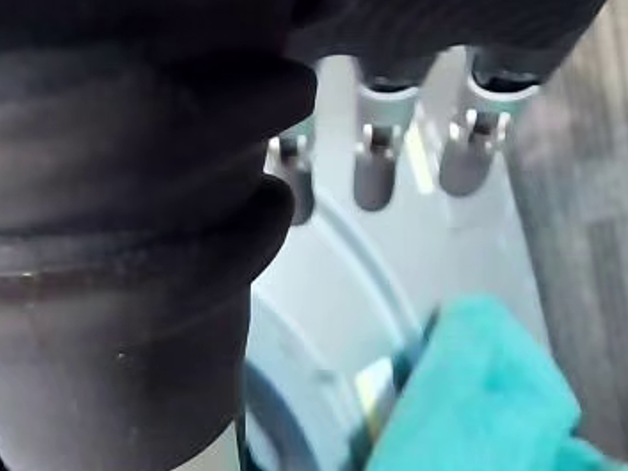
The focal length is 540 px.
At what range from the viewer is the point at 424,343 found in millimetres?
372

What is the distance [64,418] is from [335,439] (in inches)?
10.46

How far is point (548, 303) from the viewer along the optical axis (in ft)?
1.606

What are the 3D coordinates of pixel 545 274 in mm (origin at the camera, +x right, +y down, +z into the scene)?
(209, 35, 483)

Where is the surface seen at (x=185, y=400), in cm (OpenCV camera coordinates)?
(-1.7, 2.2, 7.2)

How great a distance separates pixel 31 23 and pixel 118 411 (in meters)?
0.046

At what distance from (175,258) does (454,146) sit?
0.116 meters

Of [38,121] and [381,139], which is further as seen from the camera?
[381,139]

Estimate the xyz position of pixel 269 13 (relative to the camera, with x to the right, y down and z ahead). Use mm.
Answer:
(-5, -25, 60)

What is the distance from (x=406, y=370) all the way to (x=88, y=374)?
31.5 cm

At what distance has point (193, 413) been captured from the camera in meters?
0.074

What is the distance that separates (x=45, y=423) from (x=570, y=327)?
49.7 centimetres

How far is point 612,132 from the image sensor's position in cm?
41.3

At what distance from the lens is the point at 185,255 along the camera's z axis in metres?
0.062

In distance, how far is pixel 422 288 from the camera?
1.265ft

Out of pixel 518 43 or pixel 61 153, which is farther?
pixel 518 43

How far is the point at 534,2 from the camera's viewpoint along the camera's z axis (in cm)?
8.3

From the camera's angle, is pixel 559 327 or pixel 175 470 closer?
pixel 175 470

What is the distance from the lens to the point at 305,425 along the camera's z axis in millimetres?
299

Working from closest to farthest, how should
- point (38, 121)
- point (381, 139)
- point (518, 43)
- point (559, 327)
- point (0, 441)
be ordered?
point (38, 121), point (0, 441), point (518, 43), point (381, 139), point (559, 327)

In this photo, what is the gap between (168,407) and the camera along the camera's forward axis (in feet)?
0.231

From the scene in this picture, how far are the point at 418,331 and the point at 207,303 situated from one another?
32.3 cm

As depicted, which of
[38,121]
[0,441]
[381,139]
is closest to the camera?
[38,121]
